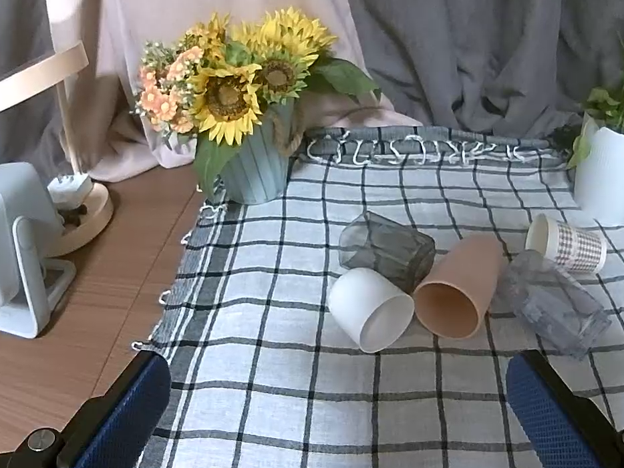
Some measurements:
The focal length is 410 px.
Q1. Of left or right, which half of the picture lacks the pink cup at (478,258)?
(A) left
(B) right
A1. A

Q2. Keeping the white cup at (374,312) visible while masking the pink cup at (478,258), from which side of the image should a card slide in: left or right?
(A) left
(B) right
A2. B

